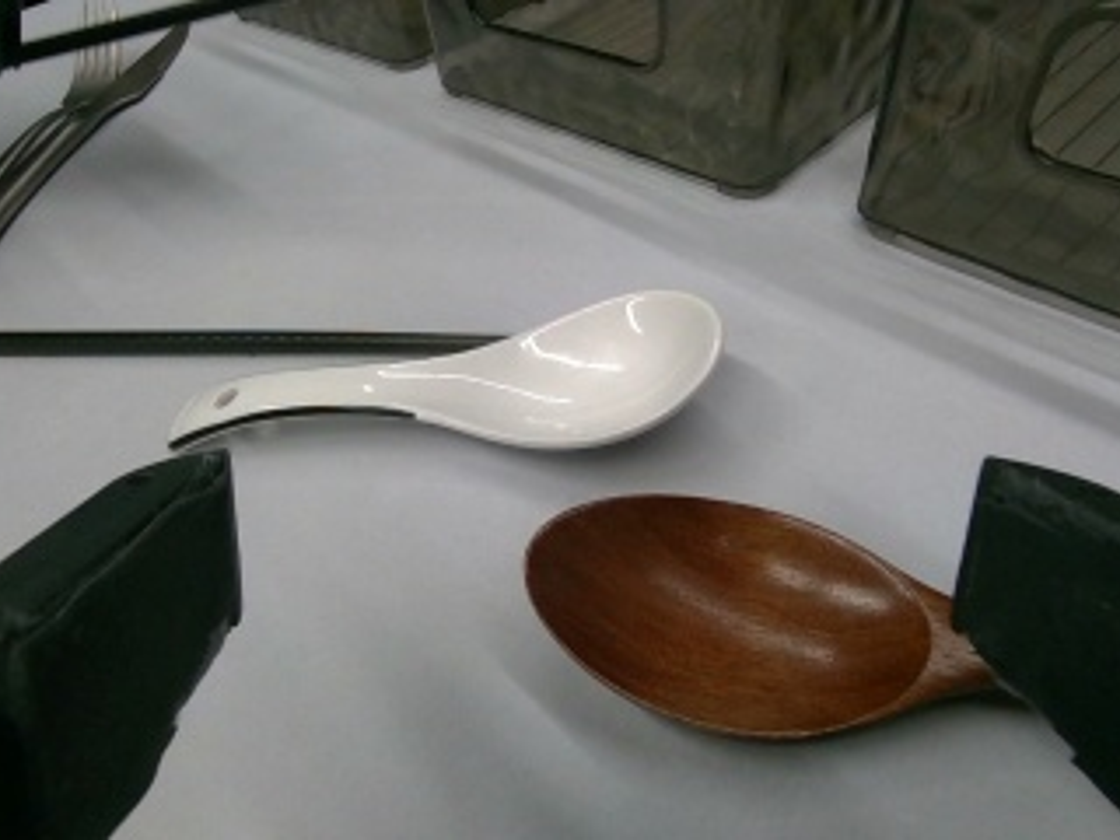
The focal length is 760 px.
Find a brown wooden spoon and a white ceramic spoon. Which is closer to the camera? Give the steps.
Brown wooden spoon: at (729, 614), depth ≈ 12.6 cm
White ceramic spoon: at (477, 376), depth ≈ 17.3 cm
Comparison: 12.6 < 17.3
Answer: brown wooden spoon
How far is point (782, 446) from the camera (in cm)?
15.9
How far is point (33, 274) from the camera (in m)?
0.257
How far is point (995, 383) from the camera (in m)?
0.161
